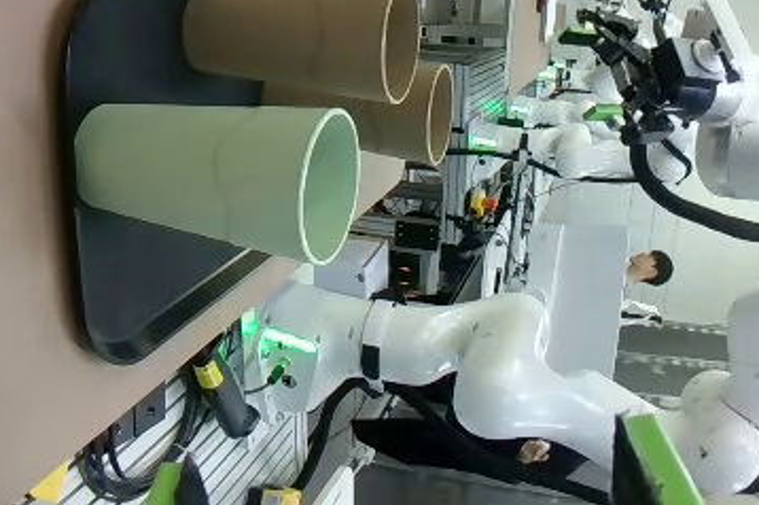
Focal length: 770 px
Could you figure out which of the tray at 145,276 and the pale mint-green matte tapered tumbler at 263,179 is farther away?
the tray
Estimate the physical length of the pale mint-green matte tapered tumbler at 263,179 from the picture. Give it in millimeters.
around 169 millimeters
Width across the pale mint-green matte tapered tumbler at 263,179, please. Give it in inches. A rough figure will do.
around 3 inches
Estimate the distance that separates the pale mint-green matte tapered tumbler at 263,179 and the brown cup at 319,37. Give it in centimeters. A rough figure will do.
around 14 centimeters
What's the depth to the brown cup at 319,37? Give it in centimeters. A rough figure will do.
around 48 centimeters
